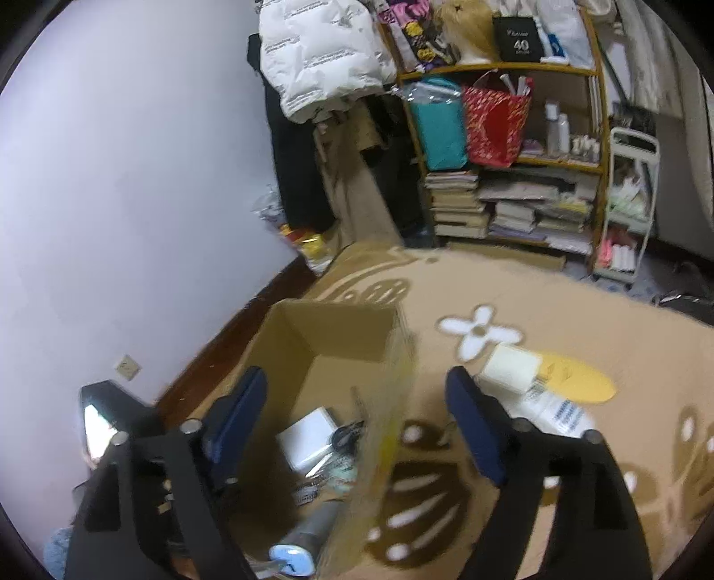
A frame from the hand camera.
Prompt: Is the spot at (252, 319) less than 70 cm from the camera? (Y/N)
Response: N

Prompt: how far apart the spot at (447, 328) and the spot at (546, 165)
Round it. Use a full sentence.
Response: Measured in 3D, the distance from the spot at (447, 328) to the spot at (546, 165) is 79 cm.

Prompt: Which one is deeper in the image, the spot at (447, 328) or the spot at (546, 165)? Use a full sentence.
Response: Ranking the spot at (546, 165) and the spot at (447, 328) by depth, the farther comes out as the spot at (546, 165).

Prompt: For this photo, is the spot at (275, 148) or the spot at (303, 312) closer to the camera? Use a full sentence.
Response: Comparing the spot at (275, 148) and the spot at (303, 312), the smaller distance from the camera belongs to the spot at (303, 312).

